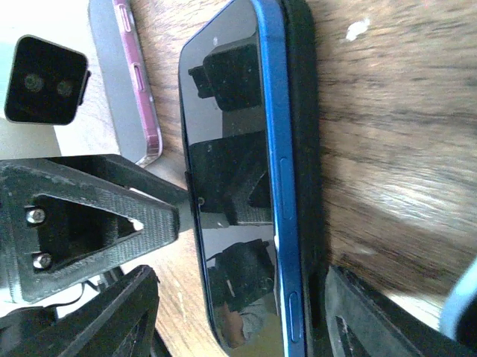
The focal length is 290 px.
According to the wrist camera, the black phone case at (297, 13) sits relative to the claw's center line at 0.080 meters up.
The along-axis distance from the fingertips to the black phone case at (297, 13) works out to 0.023 meters.
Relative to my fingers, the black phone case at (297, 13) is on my right.
